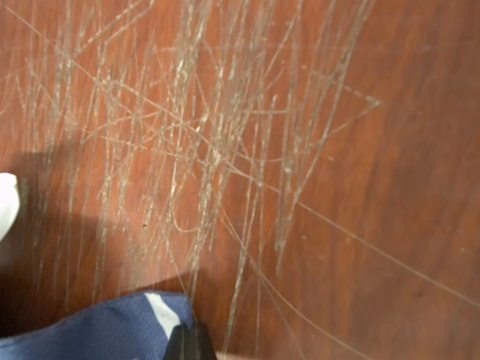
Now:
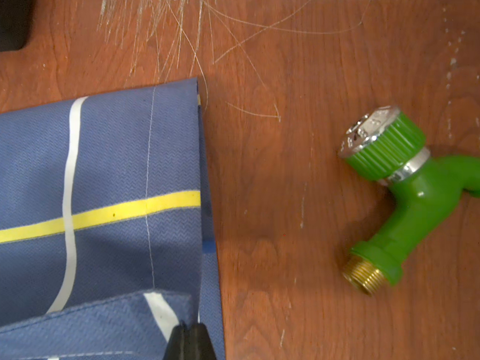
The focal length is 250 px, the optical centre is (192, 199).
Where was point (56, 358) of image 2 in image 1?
out of view
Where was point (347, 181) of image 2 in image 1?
out of view
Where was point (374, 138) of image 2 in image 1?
out of view
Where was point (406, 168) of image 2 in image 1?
out of view
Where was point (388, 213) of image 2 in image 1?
out of view
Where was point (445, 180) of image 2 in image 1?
out of view
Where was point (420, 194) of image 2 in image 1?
out of view
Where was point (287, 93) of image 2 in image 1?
out of view
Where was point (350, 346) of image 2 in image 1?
out of view
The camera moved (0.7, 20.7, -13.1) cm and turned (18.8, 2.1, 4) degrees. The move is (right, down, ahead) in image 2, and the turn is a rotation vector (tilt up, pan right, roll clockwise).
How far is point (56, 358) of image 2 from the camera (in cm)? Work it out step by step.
Match in image 1: out of view, so can't triangulate
Depth ≈ 17.8 cm
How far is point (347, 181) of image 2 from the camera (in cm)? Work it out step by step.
Match in image 1: out of view, so can't triangulate
Depth ≈ 17.2 cm
